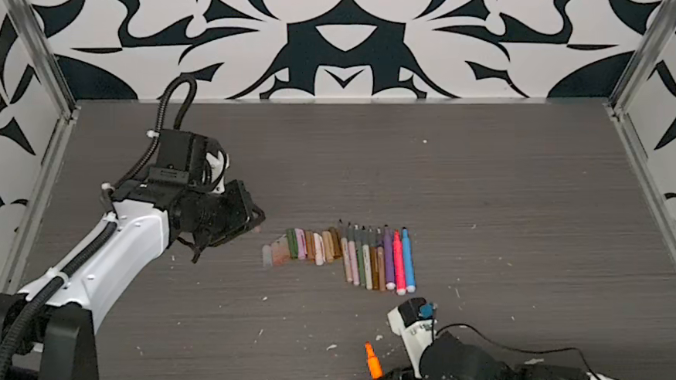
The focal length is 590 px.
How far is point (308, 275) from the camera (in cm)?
98.0
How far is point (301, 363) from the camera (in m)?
0.88
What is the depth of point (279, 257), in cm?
99.0
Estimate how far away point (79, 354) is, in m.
0.46
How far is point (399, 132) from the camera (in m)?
1.23
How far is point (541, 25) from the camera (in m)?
1.15
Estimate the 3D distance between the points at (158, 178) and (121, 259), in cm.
16.8
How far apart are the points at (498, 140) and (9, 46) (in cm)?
96.2
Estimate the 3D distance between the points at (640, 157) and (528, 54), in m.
0.32
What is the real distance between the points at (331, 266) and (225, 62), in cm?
48.5
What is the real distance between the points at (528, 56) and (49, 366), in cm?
104.4
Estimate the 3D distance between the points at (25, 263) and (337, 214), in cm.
56.2
